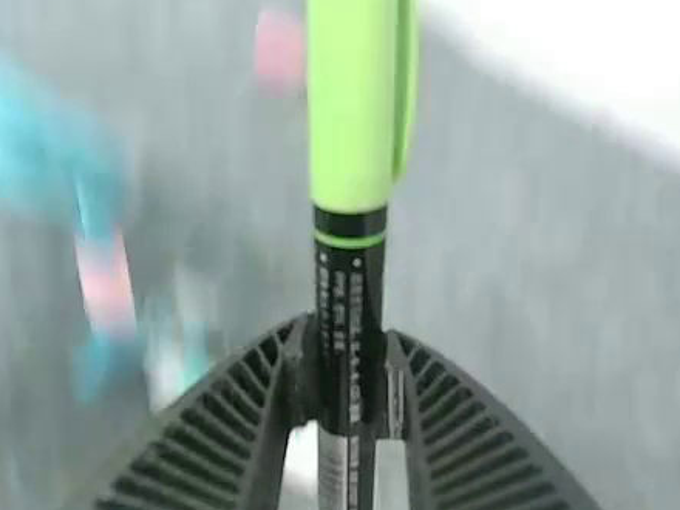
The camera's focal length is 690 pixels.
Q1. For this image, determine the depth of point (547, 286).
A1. approx. 0.380 m

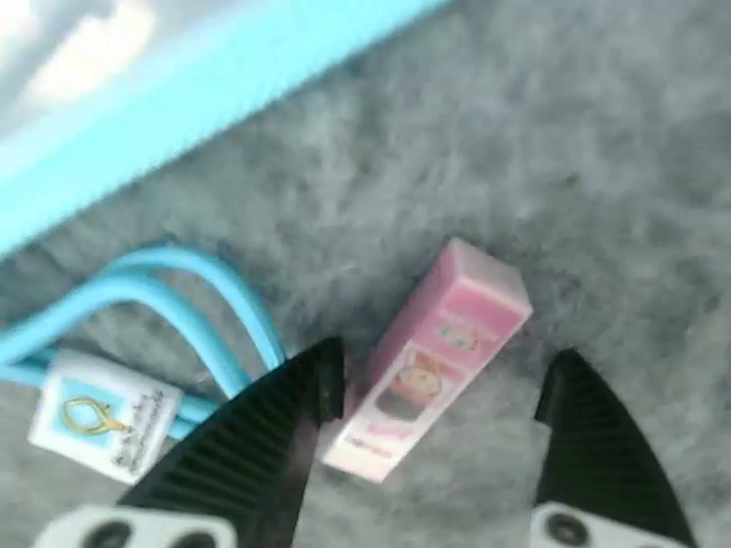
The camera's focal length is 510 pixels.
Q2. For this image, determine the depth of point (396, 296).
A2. approx. 0.115 m

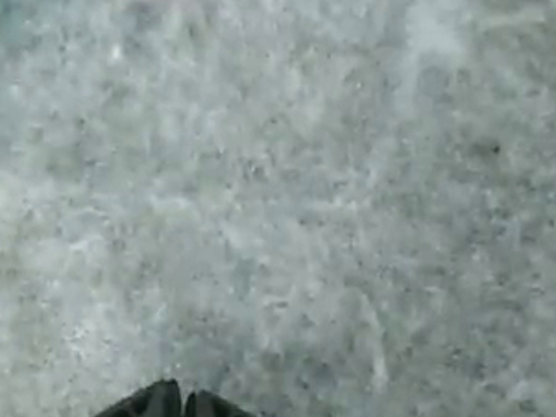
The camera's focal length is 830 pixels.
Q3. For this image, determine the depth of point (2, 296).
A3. approx. 0.134 m

